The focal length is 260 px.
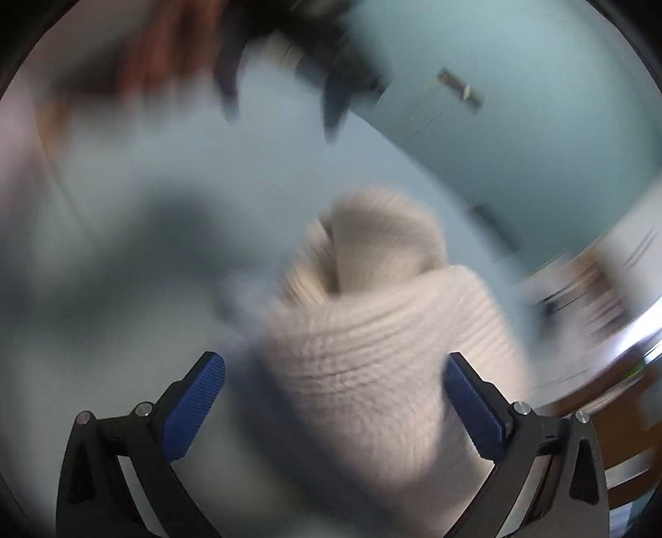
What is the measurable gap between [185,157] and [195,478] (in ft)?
0.801

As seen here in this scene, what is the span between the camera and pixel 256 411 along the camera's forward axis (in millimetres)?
132

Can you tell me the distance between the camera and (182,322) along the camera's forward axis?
13.1cm

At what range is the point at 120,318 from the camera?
0.109 meters

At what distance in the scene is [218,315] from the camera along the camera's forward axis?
14.5 centimetres

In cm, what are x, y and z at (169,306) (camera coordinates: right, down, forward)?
(-9.7, 1.0, 13.0)

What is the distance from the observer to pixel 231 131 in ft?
0.745

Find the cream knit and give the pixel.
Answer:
(372,331)

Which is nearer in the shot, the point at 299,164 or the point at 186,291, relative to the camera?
the point at 186,291

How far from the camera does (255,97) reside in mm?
291

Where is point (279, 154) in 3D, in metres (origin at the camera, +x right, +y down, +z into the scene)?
(-0.057, -0.147, 0.249)

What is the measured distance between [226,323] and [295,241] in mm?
90

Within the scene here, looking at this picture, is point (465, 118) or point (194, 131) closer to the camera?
point (194, 131)

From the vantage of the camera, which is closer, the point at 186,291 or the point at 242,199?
the point at 186,291

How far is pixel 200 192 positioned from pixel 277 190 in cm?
7.3

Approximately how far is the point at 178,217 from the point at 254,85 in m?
0.325

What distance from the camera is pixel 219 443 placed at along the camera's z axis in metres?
0.112

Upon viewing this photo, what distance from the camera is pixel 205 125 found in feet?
0.695
